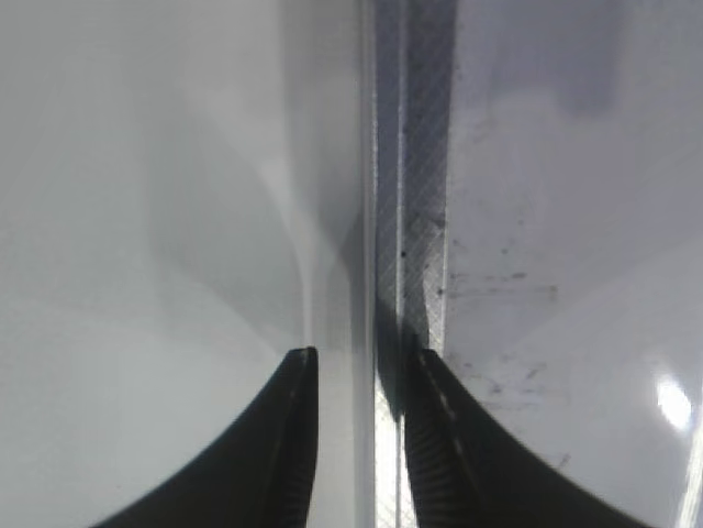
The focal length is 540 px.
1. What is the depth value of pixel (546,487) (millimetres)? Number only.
69
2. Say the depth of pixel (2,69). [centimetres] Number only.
10.4
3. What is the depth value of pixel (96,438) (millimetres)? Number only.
131
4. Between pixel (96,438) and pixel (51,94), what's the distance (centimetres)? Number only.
8.0
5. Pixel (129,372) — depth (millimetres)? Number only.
127
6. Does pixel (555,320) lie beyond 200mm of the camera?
no
